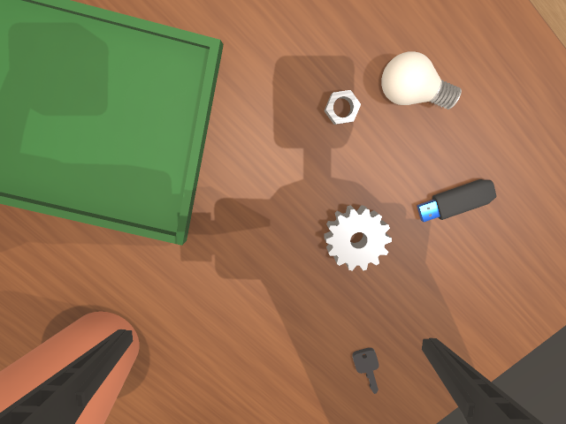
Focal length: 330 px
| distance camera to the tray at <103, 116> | 21.5cm. |
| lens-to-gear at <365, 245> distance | 22.4cm. |
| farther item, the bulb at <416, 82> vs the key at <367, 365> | The key. |
